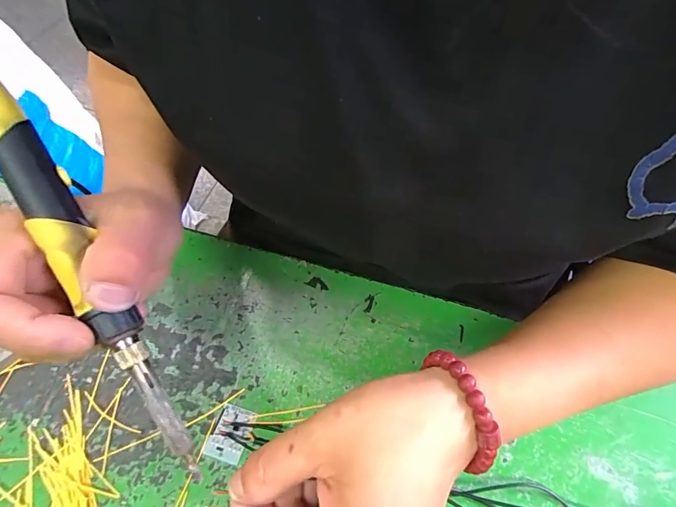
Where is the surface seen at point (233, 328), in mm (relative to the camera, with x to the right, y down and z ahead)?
(-78, 57, 304)

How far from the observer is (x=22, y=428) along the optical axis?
0.28 meters

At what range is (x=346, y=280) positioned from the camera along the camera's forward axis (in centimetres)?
32.1

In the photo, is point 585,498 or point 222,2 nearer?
point 222,2

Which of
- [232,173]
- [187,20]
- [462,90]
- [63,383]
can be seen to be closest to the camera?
[462,90]

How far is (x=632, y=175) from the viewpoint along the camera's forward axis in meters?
0.14

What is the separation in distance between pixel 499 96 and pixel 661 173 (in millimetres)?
66

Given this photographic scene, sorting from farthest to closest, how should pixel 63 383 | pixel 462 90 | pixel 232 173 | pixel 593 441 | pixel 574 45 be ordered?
pixel 63 383 → pixel 593 441 → pixel 232 173 → pixel 462 90 → pixel 574 45

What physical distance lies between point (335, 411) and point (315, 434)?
1.2 cm

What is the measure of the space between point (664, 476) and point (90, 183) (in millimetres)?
930

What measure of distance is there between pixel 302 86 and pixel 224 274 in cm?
19.9

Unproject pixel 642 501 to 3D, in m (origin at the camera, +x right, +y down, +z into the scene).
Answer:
(0.190, 0.154, 0.227)

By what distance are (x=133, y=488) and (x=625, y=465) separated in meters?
0.31

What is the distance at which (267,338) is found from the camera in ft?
0.98

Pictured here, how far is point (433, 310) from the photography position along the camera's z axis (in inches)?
11.91

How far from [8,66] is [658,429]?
34.73 inches

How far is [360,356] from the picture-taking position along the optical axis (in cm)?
28.7

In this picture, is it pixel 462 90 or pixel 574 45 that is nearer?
pixel 574 45

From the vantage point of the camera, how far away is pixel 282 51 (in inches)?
6.42

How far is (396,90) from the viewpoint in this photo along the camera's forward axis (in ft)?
0.51

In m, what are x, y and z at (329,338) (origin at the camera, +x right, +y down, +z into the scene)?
(-0.005, 0.064, 0.295)

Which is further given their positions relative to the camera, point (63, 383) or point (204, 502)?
point (63, 383)

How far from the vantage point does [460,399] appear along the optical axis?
0.17 metres
